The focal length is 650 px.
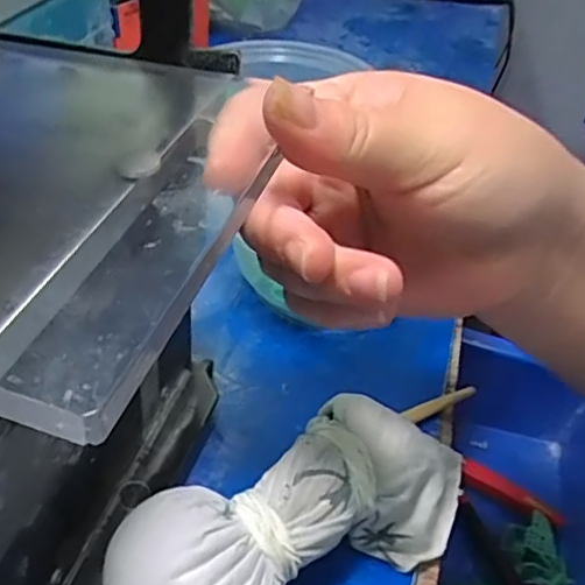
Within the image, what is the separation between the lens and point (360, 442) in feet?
0.770

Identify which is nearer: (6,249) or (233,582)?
(6,249)

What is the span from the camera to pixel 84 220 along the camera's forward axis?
13.8cm

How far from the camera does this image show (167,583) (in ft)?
0.614

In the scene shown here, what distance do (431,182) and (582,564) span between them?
31.7 centimetres

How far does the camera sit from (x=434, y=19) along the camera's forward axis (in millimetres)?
701

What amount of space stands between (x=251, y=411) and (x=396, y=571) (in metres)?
0.090

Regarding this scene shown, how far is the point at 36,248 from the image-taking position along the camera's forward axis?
0.432ft

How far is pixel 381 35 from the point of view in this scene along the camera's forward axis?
654mm

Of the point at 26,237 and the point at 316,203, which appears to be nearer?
the point at 26,237

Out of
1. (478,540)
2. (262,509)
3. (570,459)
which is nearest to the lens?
(262,509)

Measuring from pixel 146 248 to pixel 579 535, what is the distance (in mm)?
380

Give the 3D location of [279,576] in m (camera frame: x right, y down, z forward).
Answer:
(-0.005, 0.091, 0.212)

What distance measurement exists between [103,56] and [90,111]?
0.033 meters

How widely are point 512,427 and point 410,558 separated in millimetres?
253

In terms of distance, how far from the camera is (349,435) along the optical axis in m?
0.235

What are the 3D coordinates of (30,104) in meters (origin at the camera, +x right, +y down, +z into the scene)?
(-0.079, -0.057, 0.186)

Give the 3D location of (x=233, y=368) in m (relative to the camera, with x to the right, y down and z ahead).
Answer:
(-0.030, 0.037, 0.315)

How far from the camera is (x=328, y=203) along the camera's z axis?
0.669ft

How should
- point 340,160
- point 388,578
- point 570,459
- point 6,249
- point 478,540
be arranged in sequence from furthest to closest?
point 570,459
point 478,540
point 388,578
point 340,160
point 6,249

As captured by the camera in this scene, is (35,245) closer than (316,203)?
Yes

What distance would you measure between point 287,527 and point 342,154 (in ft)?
0.399

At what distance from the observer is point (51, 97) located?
0.627 feet
